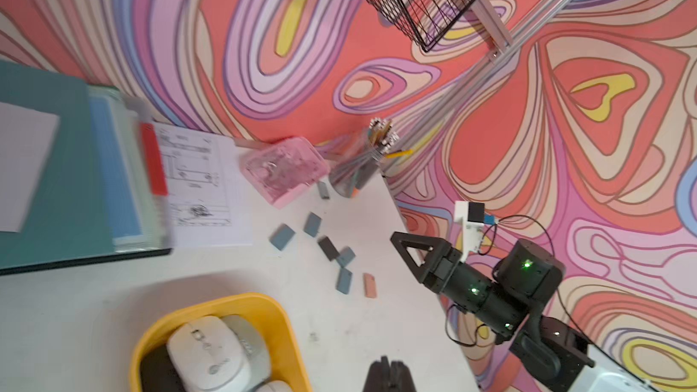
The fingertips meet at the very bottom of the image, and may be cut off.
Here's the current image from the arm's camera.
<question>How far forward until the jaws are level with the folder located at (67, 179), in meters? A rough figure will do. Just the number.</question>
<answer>0.24</answer>
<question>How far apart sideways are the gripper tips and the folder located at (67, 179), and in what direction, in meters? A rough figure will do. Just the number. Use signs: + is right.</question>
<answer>-0.36</answer>
